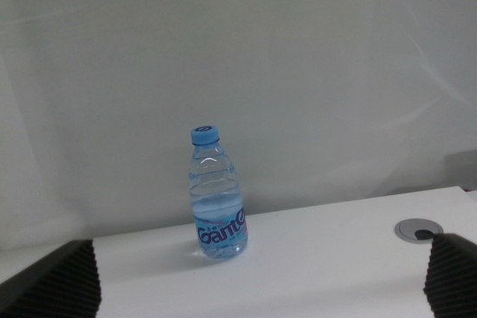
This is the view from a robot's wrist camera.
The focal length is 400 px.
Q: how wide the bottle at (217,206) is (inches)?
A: roughly 2.4 inches
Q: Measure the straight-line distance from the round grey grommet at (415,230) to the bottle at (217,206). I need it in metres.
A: About 0.252 metres.
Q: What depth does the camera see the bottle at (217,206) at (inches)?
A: About 19.1 inches from the camera.
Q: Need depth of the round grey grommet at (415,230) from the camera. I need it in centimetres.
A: Approximately 50.7 centimetres.
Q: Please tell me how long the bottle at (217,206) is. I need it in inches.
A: Roughly 6.6 inches.
